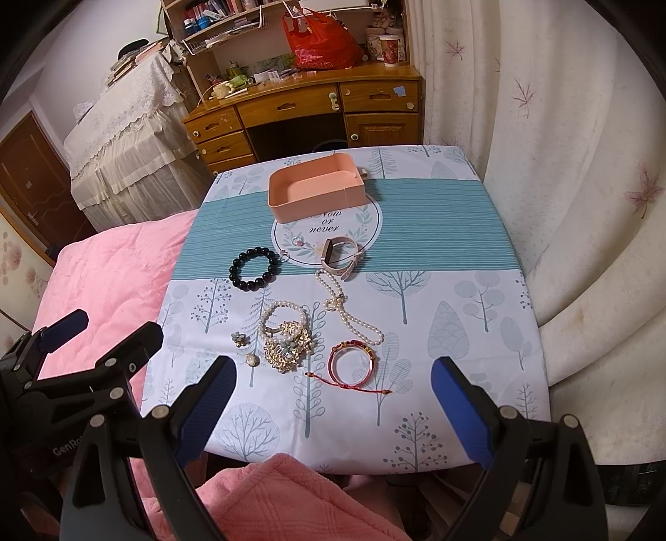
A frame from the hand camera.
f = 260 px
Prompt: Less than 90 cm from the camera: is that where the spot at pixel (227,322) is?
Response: Yes.

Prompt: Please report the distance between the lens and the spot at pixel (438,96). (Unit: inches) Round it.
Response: Roughly 22 in.

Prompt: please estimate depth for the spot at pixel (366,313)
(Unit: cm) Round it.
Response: Roughly 35 cm.

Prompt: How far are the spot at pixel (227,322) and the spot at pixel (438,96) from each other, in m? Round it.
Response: Roughly 0.83 m.

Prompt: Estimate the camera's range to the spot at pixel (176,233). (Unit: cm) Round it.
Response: Roughly 73 cm.

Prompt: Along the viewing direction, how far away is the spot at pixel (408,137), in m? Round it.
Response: Roughly 1.00 m.

